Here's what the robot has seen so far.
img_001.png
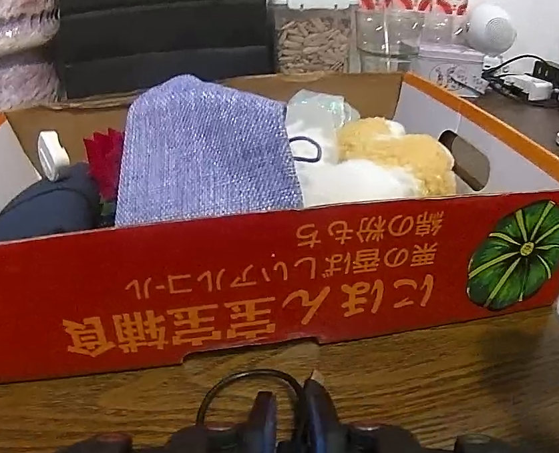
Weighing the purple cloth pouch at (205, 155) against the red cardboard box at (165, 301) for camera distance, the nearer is the red cardboard box.
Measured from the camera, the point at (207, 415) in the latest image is 177 mm away.
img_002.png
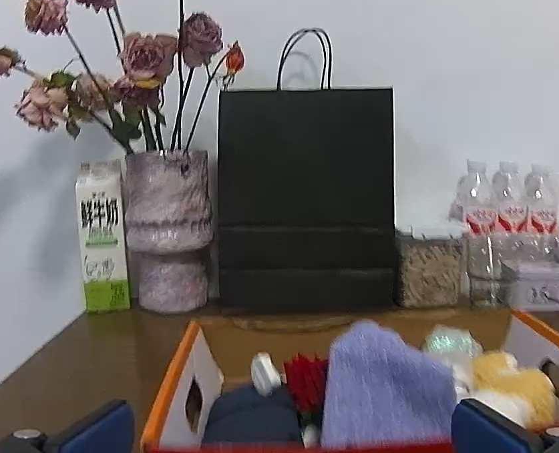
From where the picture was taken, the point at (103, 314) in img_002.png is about 718 mm away.
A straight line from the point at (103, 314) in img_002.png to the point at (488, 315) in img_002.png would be 542 mm long.
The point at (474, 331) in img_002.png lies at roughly 463 mm from the camera.
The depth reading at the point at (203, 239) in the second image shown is 720 mm.
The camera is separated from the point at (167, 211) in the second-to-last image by 226 mm.
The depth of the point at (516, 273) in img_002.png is 685 mm.
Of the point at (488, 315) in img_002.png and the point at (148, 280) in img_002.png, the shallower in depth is the point at (488, 315) in img_002.png.
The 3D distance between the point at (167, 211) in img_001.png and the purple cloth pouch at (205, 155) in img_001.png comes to 31 mm.
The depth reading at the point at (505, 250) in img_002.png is 725 mm.
